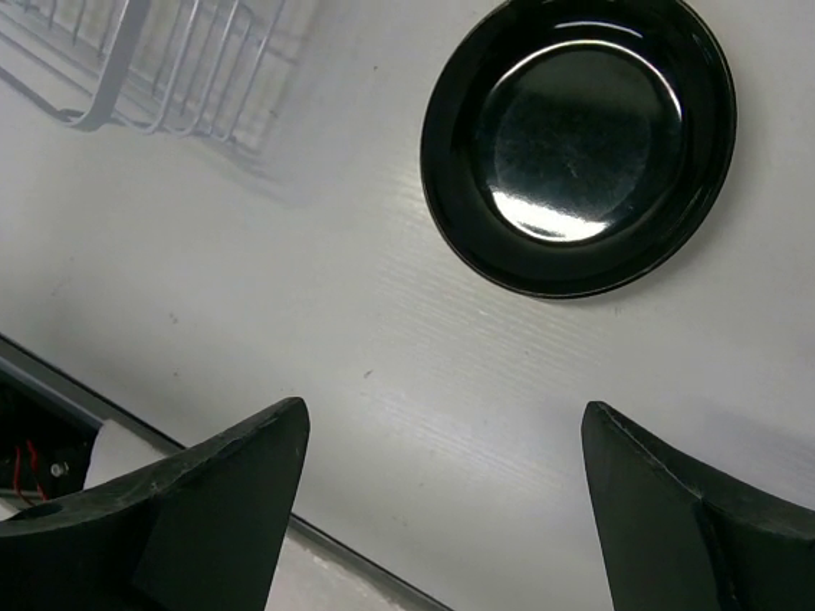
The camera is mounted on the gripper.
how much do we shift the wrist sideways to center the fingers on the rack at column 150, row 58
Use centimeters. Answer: left by 22.0 cm
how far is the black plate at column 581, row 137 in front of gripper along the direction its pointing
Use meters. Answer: 0.175 m
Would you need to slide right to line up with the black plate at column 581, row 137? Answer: yes
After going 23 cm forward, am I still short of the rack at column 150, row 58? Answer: yes
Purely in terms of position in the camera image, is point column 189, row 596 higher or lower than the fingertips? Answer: lower
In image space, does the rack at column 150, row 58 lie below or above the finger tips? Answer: above
